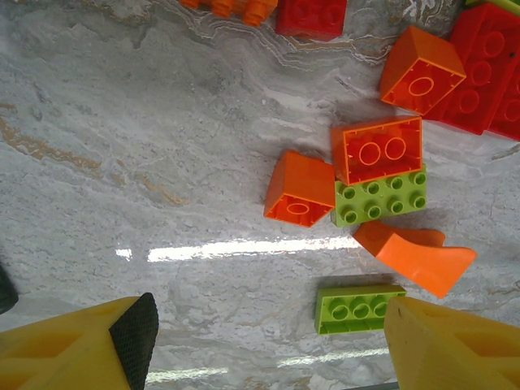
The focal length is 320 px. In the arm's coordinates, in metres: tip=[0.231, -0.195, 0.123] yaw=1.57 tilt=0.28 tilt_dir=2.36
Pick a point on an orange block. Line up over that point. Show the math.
Orange block: at (378, 149)
Spot straight below the gripper: (233, 208)
Error right in the picture: about 0.081 m
Error up in the picture: about 0.036 m
Picture right, in the arm's axes = (cos(yaw), sin(yaw)) = (cos(1.57), sin(1.57)) = (0.001, 1.000)
Picture up, in the arm's axes = (-sin(yaw), cos(yaw)) = (-1.000, 0.001)
Move = error right * picture right + error up * picture up = 0.081 * (0.001, 1.000) + 0.036 * (-1.000, 0.001) = (-0.036, 0.081) m
New position = tip + move = (0.231, -0.195) + (-0.036, 0.081) = (0.195, -0.114) m
Length of the move = sqrt((-0.036)^2 + 0.081^2) = 0.089 m
Lined up already (within 0.02 m)? 0.089 >= 0.02, so no
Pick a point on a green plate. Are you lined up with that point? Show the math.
Green plate: at (381, 199)
Spot straight below the gripper: (233, 208)
Error right in the picture: about 0.094 m
Error up in the picture: about 0.003 m
Picture right, in the arm's axes = (cos(yaw), sin(yaw)) = (cos(1.57), sin(1.57)) = (0.001, 1.000)
Picture up, in the arm's axes = (-sin(yaw), cos(yaw)) = (-1.000, 0.001)
Move = error right * picture right + error up * picture up = 0.094 * (0.001, 1.000) + 0.003 * (-1.000, 0.001) = (-0.003, 0.094) m
New position = tip + move = (0.231, -0.195) + (-0.003, 0.094) = (0.228, -0.101) m
Length of the move = sqrt((-0.003)^2 + 0.094^2) = 0.094 m
Lined up (within 0.02 m)? 0.094 >= 0.02, so no
